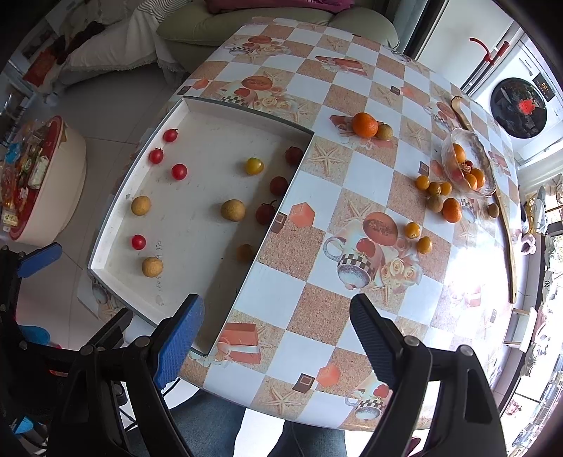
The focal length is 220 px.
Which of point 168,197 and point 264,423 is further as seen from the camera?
point 264,423

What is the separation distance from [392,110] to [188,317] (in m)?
0.407

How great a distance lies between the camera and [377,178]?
268mm

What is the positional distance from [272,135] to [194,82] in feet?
0.686

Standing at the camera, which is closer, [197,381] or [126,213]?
[197,381]

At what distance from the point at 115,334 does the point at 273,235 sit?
0.648 feet

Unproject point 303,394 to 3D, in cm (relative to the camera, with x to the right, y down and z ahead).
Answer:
(3.5, 19.5, 22.2)

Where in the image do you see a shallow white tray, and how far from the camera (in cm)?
(246, 111), 25.2 cm

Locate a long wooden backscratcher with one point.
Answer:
[505, 226]

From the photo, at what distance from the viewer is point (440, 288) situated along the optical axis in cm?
24.3

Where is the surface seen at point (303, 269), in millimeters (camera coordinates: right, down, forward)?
(32, 35, 252)

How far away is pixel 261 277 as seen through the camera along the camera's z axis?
0.251 meters

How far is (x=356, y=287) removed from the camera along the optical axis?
24.8 cm

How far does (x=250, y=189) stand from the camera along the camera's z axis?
262 mm

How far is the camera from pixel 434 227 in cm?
25.7

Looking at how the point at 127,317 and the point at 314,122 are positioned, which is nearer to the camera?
the point at 127,317

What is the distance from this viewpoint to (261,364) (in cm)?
23.2

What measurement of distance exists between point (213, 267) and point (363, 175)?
0.227m

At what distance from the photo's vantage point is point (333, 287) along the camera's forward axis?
24.8 centimetres

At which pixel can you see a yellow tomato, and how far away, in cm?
[254, 166], 24.9 cm
